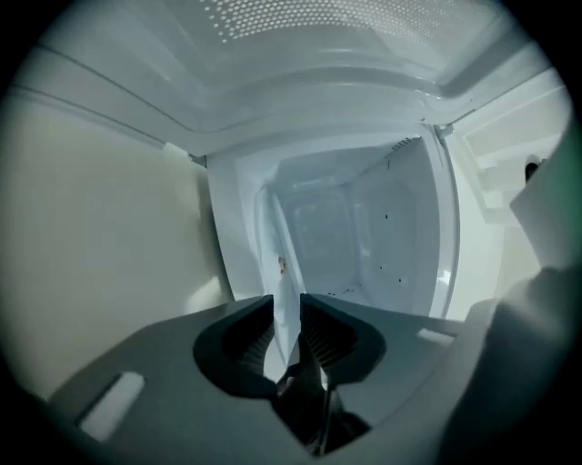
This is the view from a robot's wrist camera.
Let me know the depth of the plate near (364, 244). In m, please. Round it. Just the number.
=> 0.31
Report the depth value at point (327, 232). In m, please. Round it. Just the number.
=> 0.35
Say which is nearer to the lens: point (391, 222) or point (173, 296).
=> point (173, 296)
the depth at point (387, 254)? In m, please. Round it. Just the number.
=> 0.22
Find the distance between point (377, 192) and the camera. In m, please. Round it. Just the number.
=> 0.21
From where this photo was taken, how far away is point (233, 267)? In m, please. Round it. Just the number.
=> 0.13
